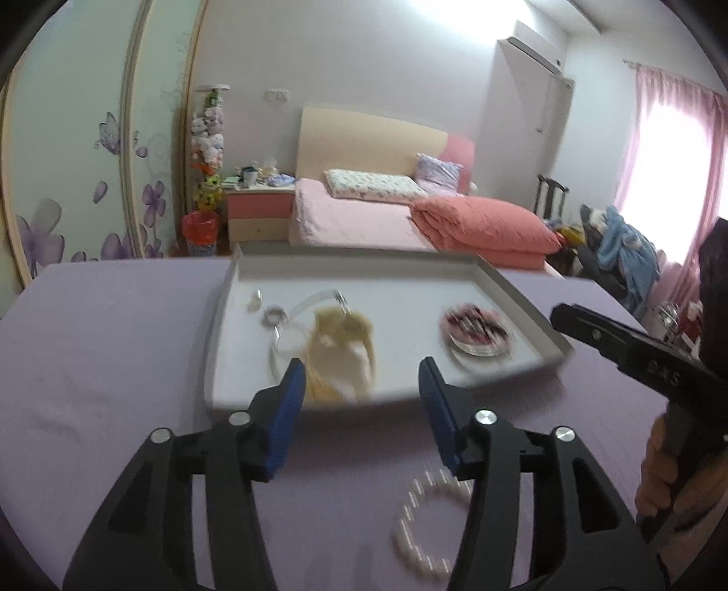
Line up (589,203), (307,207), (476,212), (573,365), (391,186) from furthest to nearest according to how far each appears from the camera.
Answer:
(589,203), (391,186), (307,207), (476,212), (573,365)

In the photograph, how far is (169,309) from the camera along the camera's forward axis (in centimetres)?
23.0

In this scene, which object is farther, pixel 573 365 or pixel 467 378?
pixel 573 365

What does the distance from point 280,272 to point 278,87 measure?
6.471 feet

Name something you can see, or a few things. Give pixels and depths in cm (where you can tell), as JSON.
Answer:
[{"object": "white tray", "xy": [219, 337], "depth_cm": 18.6}, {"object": "cream watch", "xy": [339, 355], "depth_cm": 22.5}, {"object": "thin wire hoop", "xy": [291, 318]}, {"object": "white pearl bracelet", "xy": [428, 523]}]

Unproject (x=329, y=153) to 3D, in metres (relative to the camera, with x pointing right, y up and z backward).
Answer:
(-0.247, 1.056, -1.858)

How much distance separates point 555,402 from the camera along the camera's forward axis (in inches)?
8.19

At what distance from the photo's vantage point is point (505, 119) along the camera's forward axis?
202.0cm

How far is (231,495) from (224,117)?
221.6 centimetres

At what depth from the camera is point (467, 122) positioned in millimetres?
1984

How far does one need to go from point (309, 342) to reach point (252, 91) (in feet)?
6.92

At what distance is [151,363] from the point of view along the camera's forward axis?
0.570 ft

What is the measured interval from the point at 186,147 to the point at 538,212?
10.206 feet

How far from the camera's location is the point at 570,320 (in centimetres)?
14.2

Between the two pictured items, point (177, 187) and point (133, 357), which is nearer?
point (133, 357)

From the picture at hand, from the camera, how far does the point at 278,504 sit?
119 millimetres

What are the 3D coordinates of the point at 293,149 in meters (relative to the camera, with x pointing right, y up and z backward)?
(-0.516, 1.095, -1.824)

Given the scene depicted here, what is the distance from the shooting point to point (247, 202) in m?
1.65
